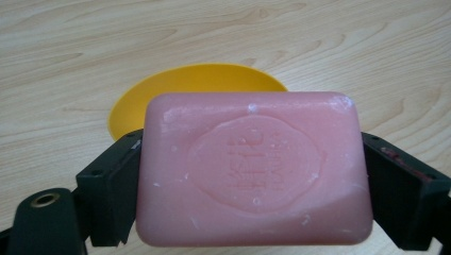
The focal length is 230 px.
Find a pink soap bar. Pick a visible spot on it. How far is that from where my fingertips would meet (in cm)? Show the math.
Where the fingertips would meet: at (245, 142), depth ≈ 11.4 cm
Pink soap bar: at (254, 181), depth ≈ 7.2 cm
Ahead = object depth - fingertip depth = 7.2 - 11.4 = -4.2 cm
Right of the fingertips ≈ -0.1 cm
Down from the fingertips ≈ 0.9 cm
Straight-line distance = sqrt(ahead^2 + right^2 + down^2) = sqrt((-4.2)^2 + (-0.1)^2 + 0.9^2) = 4.3 cm
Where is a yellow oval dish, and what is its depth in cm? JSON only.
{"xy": [202, 77], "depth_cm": 17.9}
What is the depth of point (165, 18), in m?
0.26
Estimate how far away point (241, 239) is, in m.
0.07
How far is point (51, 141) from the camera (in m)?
0.20
